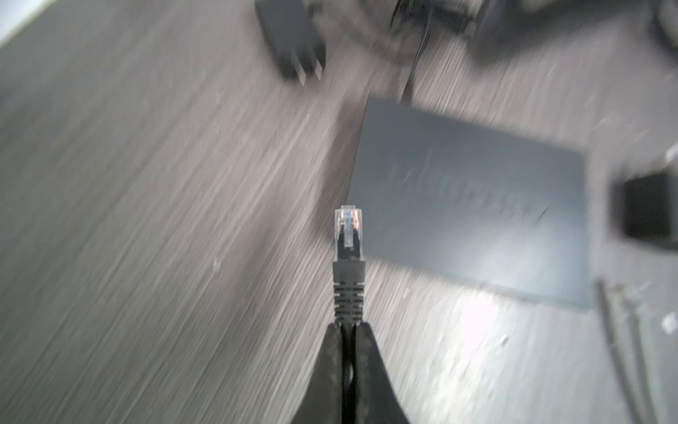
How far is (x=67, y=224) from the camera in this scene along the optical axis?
147 mm

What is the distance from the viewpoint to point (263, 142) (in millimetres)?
172

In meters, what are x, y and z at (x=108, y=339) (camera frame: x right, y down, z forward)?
(-0.137, 0.073, 0.136)

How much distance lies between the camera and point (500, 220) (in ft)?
0.493

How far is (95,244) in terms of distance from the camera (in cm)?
14.6

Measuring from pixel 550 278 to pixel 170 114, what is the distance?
0.273m

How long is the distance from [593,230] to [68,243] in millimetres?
364

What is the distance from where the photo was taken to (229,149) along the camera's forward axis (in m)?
0.168

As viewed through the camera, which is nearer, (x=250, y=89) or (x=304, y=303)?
(x=304, y=303)

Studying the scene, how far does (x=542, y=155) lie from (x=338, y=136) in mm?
143

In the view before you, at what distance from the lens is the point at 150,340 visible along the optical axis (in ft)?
0.453

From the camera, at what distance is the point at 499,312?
0.162m

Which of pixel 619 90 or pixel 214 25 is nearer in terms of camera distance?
pixel 214 25

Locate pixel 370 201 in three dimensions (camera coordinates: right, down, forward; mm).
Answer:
(15, -1, 144)

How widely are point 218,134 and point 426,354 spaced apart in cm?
19.8

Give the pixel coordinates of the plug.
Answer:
(349,235)

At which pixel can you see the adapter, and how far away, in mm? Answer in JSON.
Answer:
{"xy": [293, 40], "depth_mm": 164}

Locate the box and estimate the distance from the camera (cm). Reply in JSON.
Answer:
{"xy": [470, 205], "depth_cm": 15.1}

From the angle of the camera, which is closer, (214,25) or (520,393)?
(520,393)

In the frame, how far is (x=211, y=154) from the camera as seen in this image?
0.166 m
